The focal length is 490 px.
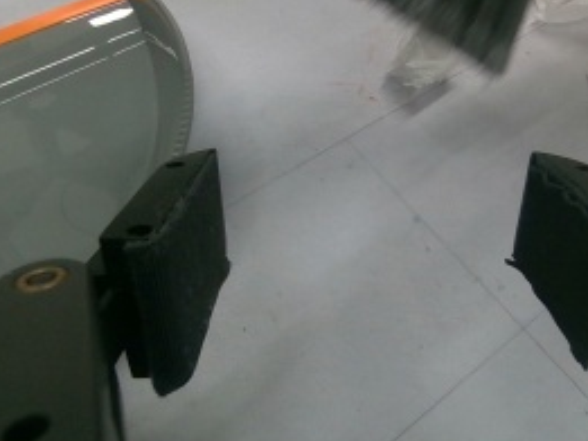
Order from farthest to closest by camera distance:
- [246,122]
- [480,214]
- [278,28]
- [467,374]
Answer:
1. [278,28]
2. [246,122]
3. [480,214]
4. [467,374]

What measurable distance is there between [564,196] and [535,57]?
5.72 inches

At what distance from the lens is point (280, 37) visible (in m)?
0.216

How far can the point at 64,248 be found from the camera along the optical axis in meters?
0.167

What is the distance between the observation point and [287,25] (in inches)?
8.63

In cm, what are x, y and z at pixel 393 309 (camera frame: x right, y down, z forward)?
(3.2, 2.8, 15.3)

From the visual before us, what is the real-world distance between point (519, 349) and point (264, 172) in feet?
0.346

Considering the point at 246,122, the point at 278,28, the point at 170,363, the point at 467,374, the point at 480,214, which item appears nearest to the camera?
the point at 170,363

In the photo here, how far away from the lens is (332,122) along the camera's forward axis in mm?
191

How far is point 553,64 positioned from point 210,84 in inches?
5.74

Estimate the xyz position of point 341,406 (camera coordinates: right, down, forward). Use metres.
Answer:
(0.014, 0.054, 0.140)

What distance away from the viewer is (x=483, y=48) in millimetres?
135

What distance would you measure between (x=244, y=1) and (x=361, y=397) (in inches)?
7.09

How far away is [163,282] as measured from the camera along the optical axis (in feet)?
0.266

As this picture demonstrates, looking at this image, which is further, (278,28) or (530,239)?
(278,28)

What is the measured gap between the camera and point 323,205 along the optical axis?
0.569 ft

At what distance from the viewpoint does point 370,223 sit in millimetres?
169

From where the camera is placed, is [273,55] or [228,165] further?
[273,55]

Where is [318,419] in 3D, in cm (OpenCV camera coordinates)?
(0.7, 5.7, 13.8)

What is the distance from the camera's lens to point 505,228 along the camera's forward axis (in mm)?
166

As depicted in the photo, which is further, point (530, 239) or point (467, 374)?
point (467, 374)

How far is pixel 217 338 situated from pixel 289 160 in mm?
70

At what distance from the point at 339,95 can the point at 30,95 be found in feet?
0.392
